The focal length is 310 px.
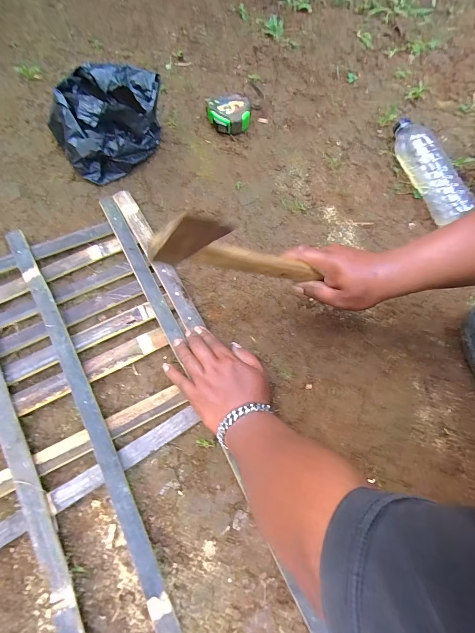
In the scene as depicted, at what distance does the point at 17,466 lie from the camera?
382mm

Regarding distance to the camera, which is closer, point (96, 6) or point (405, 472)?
point (405, 472)

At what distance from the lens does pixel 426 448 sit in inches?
17.35

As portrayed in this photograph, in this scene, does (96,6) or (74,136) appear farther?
(96,6)

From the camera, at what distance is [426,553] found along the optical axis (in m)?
0.132

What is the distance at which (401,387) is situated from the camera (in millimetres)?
465

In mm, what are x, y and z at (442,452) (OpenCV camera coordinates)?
(293, 195, 440)

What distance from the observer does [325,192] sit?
578 millimetres

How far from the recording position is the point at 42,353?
447mm

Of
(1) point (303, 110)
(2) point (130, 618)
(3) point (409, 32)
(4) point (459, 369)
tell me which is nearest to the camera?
(2) point (130, 618)

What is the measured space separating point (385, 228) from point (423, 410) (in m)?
0.315

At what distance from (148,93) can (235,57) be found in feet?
0.940

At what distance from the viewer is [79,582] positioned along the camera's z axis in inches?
14.54

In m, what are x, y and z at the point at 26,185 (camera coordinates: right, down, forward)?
(-0.384, -0.238, 0.562)

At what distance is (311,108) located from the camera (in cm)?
64.3

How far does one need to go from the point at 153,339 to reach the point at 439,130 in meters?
0.691

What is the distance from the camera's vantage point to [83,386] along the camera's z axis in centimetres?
41.7

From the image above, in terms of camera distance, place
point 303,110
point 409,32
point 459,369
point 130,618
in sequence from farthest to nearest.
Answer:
point 409,32 > point 303,110 > point 459,369 > point 130,618

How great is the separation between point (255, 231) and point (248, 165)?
0.147 m

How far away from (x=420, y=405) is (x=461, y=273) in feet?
0.730

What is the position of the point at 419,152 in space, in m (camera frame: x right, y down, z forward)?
(0.333, -0.299, 0.563)

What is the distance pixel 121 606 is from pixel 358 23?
1186mm
